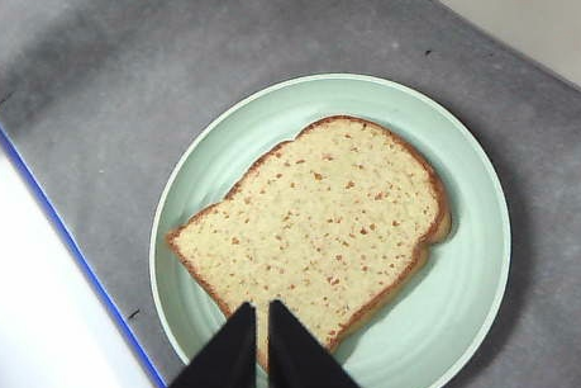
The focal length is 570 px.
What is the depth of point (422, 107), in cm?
33.1
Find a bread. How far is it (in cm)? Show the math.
Pixel: (329, 221)
Endpoints: (224, 313), (417, 153)
Span in pixels = sqrt((417 - 224)**2 + (313 - 153)**2) = 251 px
True span ~ 14.0 cm
Depth = focal length * true span / span in pixels = 570 * 14.0 / 251 = 31.8 cm
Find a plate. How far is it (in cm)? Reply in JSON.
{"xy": [414, 346], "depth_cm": 29.9}
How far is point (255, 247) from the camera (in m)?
0.328
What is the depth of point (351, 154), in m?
0.332
